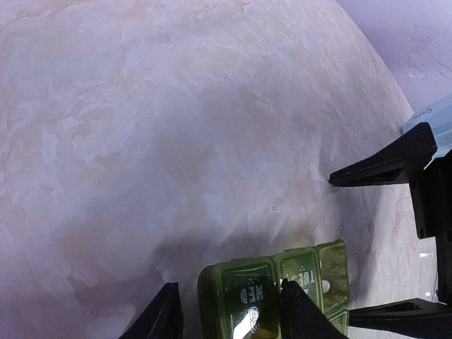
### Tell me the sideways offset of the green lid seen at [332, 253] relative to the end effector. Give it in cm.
Right: 5.7 cm

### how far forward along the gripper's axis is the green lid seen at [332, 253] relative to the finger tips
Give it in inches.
1.1 in

